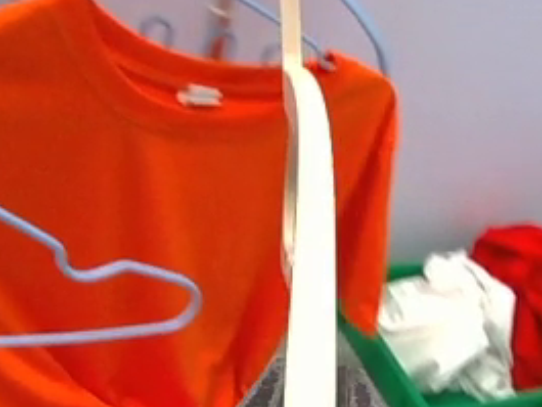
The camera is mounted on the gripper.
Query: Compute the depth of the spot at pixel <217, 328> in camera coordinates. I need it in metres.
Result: 0.741 metres
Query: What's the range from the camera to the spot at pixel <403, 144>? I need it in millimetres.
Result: 963 millimetres
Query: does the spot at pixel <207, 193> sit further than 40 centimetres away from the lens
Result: yes
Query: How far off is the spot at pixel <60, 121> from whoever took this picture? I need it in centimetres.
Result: 55.8 centimetres
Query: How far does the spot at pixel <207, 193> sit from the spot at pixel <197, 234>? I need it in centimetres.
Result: 3.8 centimetres
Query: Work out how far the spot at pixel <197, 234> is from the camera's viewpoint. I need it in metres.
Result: 0.655 metres
